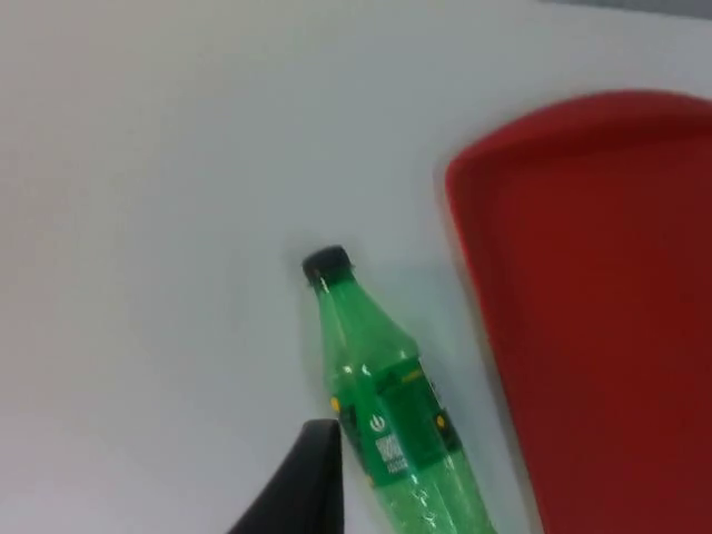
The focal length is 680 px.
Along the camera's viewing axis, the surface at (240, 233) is 455 mm out.
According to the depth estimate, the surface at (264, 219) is 460 mm from the camera.
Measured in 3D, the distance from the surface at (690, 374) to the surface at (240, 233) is 325 mm.
